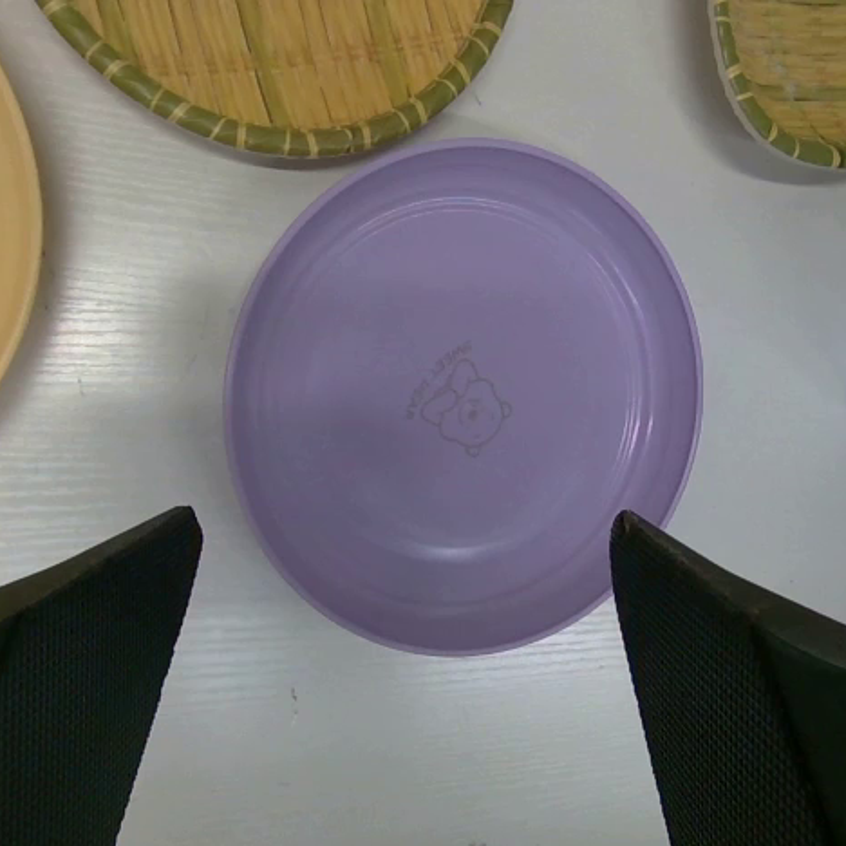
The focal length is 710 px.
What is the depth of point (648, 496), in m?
0.313
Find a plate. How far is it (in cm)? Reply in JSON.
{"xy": [461, 393], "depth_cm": 29.3}
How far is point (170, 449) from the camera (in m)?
0.261
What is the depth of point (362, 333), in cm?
27.6
